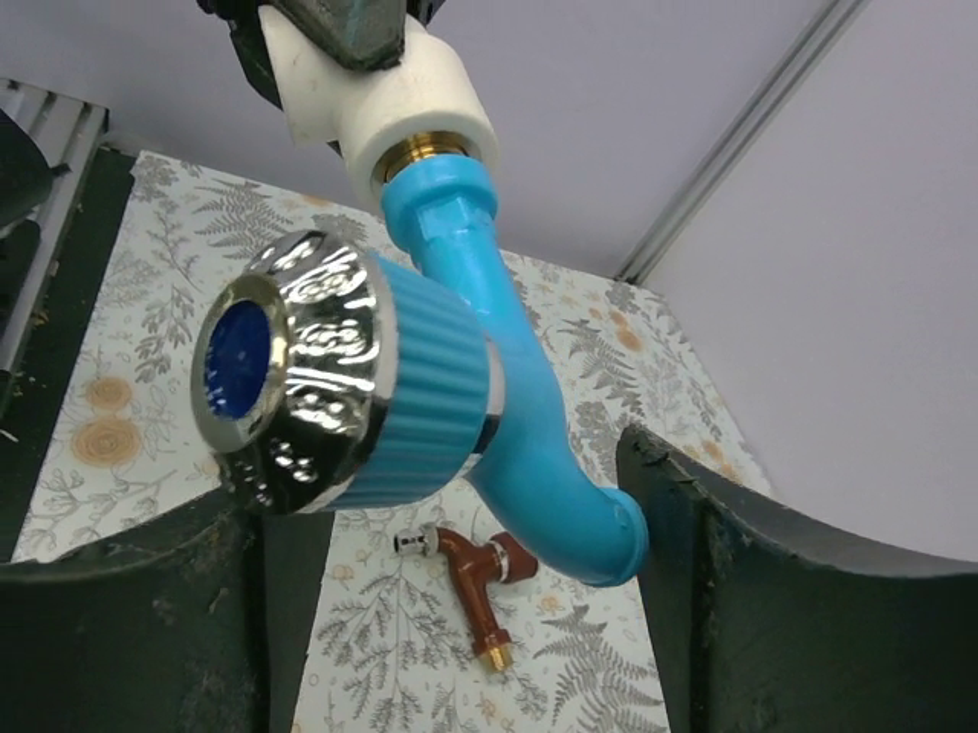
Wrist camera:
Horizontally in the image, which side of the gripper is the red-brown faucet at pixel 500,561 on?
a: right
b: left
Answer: a: right
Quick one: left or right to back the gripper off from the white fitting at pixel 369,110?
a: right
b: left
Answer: a: right
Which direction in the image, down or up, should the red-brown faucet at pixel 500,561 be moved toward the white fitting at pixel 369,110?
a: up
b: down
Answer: a: up
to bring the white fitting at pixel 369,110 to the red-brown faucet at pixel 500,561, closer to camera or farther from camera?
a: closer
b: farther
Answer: b: farther
